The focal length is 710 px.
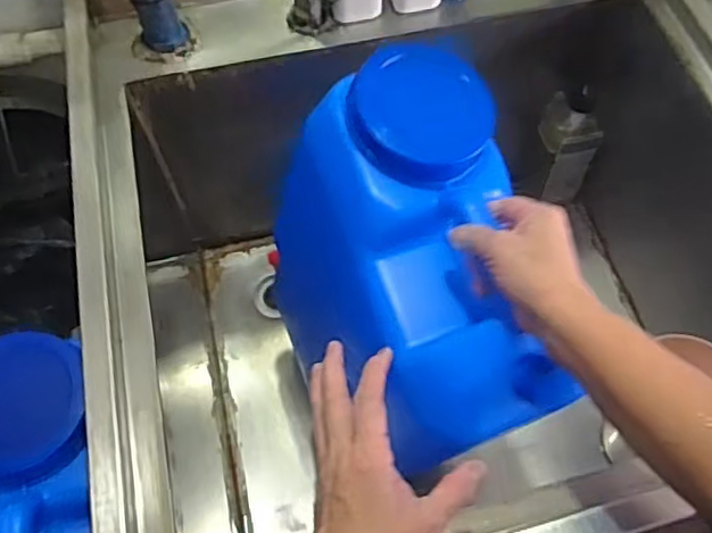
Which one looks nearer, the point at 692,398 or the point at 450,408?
the point at 692,398

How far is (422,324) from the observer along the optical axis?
0.585 metres

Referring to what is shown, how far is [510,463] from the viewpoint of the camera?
980mm

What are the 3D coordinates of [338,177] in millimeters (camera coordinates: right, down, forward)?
(-14, -76, 600)

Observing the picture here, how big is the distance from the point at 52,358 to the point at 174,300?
0.539 meters

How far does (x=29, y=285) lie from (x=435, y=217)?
0.814 meters

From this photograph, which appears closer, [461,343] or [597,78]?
[461,343]

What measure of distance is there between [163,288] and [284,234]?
1.505 ft

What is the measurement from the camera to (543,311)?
1.511 ft

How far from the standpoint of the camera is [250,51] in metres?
0.822

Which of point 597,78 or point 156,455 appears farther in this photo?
point 597,78

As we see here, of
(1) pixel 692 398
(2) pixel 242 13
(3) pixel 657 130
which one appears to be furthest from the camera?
(3) pixel 657 130

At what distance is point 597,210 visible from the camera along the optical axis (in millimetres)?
1119

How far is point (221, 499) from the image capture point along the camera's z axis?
97.2 centimetres

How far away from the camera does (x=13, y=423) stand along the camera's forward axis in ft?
2.060

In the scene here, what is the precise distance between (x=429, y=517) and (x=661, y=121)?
2.206ft

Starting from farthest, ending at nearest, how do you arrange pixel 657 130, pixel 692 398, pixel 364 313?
1. pixel 657 130
2. pixel 364 313
3. pixel 692 398

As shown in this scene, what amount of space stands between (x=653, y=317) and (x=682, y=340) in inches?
8.28

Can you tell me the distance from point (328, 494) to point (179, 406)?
608 mm

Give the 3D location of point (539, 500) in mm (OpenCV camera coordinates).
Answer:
(147, 185, 567)

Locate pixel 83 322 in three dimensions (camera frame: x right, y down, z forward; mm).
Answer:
(-227, 46, 615)

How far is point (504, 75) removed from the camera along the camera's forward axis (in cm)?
99.3

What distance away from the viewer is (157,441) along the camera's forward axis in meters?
0.606
